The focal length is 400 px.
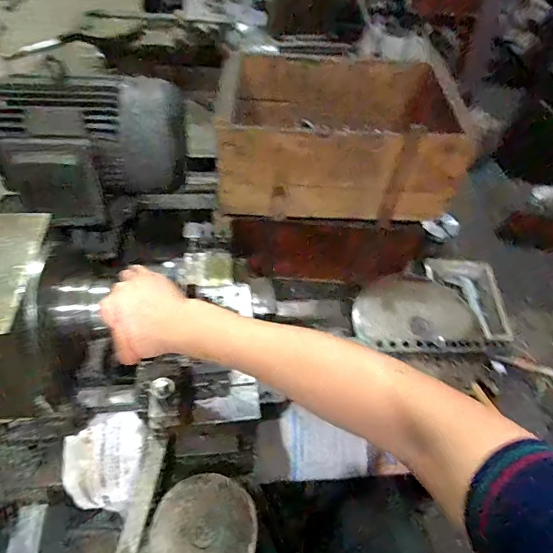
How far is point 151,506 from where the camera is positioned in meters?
0.390

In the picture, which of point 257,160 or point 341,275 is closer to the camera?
point 257,160

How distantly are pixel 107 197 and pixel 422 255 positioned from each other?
581mm

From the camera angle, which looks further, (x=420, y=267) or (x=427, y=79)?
(x=420, y=267)

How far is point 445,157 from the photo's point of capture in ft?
1.843

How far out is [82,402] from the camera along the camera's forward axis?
1.614 ft

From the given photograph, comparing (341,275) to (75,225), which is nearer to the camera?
(75,225)

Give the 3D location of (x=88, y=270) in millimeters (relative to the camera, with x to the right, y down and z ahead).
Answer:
(-319, -9, 686)

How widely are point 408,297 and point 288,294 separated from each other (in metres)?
0.249

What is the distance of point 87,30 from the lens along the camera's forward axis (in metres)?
1.152

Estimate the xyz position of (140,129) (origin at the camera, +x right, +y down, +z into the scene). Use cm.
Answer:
(-22.1, -23.9, 65.5)

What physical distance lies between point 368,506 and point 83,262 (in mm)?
585

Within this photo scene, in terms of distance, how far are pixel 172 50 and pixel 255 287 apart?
0.920 m

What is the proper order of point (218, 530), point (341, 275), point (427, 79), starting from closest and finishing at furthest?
point (218, 530)
point (427, 79)
point (341, 275)

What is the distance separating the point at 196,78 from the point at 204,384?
3.475 feet

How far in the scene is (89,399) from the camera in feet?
1.629

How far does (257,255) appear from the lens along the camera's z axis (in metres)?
0.773

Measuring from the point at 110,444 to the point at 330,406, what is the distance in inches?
15.53

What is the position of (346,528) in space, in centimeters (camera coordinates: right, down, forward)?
(10.0, 35.7, 57.0)

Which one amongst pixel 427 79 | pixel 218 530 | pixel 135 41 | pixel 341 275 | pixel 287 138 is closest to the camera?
pixel 218 530

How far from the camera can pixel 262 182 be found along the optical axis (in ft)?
1.947

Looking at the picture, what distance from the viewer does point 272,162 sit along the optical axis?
1.847 ft

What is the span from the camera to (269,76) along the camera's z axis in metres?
0.712
